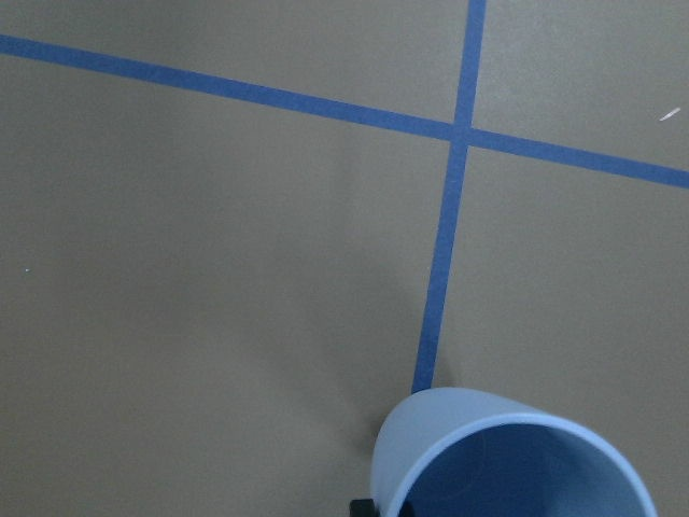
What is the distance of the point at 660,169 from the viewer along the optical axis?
28.5 cm

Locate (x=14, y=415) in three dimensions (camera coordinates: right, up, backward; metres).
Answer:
(-0.164, -0.076, -0.247)

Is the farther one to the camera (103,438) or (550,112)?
(550,112)

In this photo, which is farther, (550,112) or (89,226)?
(550,112)

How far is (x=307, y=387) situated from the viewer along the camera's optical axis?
0.850 ft

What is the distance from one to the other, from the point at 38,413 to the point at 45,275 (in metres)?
0.069

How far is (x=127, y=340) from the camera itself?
25.4 cm

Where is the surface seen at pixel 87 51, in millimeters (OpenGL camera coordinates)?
(-137, 112, -266)

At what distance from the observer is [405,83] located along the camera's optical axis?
0.278 meters

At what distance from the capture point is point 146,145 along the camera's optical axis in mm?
264

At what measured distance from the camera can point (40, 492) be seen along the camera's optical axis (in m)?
0.244

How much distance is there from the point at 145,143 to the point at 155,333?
0.099 meters

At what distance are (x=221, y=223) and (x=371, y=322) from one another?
0.095 meters

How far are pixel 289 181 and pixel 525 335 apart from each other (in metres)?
0.152

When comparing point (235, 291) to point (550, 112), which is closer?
point (235, 291)

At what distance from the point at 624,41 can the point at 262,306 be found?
0.845 feet

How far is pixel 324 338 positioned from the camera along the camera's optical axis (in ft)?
0.859

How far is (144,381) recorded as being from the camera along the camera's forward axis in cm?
25.3

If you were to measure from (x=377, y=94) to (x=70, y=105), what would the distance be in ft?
0.535

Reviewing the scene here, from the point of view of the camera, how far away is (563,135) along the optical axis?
11.11 inches

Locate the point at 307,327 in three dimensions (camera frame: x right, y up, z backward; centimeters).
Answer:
(-2.0, -3.5, -26.2)
